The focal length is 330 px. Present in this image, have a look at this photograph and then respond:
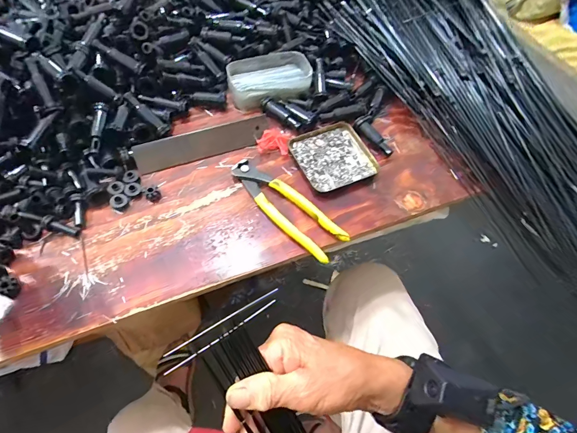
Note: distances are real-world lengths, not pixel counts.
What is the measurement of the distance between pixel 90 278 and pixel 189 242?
0.108 metres

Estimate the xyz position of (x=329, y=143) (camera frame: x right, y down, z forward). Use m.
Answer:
(0.057, -0.102, 0.460)

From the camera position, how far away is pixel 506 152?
1.390ft

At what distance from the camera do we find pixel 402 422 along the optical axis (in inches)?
10.38

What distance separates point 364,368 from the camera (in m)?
0.263

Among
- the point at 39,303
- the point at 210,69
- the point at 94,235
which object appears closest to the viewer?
the point at 39,303

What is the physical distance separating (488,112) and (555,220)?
46.34 inches

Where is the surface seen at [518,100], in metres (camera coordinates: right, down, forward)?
(0.298, -0.151, 0.430)

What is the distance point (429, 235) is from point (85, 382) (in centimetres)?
125.1

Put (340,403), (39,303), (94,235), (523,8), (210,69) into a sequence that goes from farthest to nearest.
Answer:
(523,8) → (210,69) → (94,235) → (39,303) → (340,403)

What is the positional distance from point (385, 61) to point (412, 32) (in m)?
0.054

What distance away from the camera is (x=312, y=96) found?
0.488 metres

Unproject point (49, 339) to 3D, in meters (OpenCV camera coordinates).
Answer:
(-0.234, 0.120, 0.325)

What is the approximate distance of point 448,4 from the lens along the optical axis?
48.3cm

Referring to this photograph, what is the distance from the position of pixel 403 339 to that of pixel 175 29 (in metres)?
0.568

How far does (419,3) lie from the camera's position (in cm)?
49.9

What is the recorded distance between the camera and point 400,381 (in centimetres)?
27.0

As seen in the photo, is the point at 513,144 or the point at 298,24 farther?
the point at 298,24

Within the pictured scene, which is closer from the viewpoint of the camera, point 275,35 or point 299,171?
point 299,171

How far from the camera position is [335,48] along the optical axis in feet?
1.733

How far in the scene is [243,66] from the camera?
49.6 cm

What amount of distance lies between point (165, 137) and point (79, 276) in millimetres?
197

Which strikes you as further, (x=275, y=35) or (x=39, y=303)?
(x=275, y=35)
